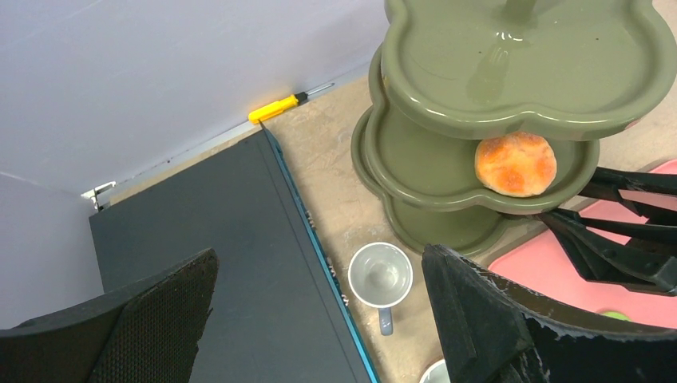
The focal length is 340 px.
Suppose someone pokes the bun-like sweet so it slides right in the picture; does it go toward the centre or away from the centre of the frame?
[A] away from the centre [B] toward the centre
[A]
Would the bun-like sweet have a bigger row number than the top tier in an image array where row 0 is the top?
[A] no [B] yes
[B]
